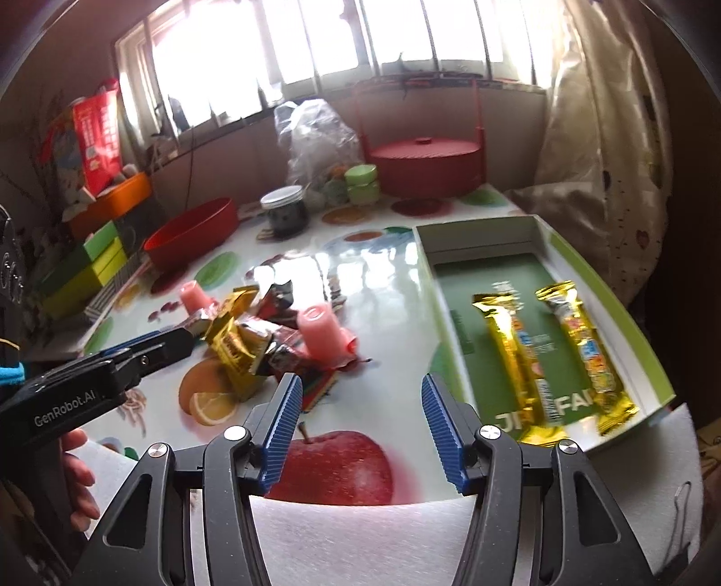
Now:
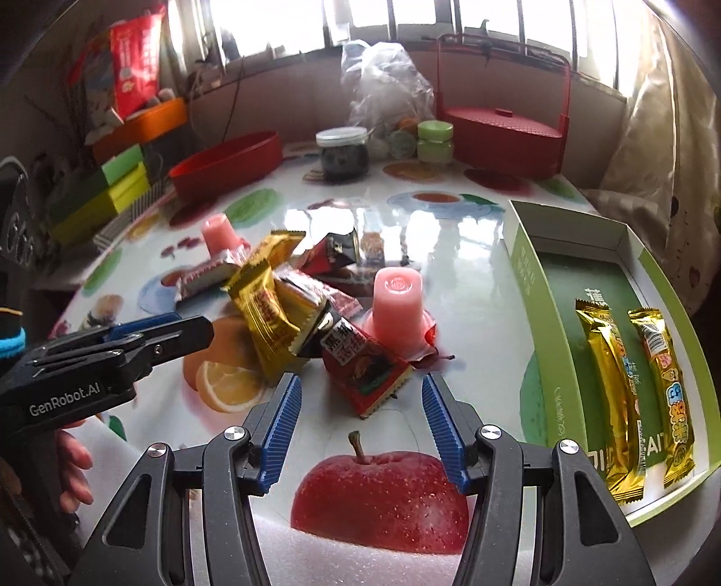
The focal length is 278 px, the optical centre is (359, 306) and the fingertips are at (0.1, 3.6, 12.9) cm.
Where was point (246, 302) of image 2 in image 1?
[218, 344]
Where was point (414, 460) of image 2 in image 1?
[345, 437]
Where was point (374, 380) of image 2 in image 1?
[310, 384]
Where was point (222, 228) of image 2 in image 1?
[195, 291]
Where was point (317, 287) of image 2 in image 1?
[266, 326]
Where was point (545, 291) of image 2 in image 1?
[434, 296]
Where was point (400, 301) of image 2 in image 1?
[316, 325]
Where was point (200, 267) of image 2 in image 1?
[182, 325]
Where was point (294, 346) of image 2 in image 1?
[253, 368]
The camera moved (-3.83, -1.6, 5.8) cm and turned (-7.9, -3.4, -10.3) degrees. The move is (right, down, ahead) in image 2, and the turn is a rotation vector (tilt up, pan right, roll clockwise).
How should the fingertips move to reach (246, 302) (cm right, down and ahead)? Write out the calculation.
In image 1: (218, 344)
Lens distortion: too large to triangulate
Depth ≈ 16.9 cm
Right of the camera ≈ -7.3 cm
Down from the camera ≈ -0.3 cm
Offset = (right, down, depth) - fingertips = (-7.3, -0.3, 16.9) - (0.1, 3.6, 12.9) = (-7.4, -3.9, 4.0) cm
Would the fingertips close on that exact spot? no
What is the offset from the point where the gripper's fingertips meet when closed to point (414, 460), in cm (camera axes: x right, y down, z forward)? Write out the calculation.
In image 1: (345, 437)
Lens distortion: too large to triangulate
Depth ≈ 11.7 cm
Right of the camera ≈ 2.6 cm
Down from the camera ≈ 7.4 cm
Offset = (right, down, depth) - fingertips = (2.6, 7.4, 11.7) - (0.1, 3.6, 12.9) = (2.5, 3.8, -1.2) cm
Would the fingertips close on that exact spot? no
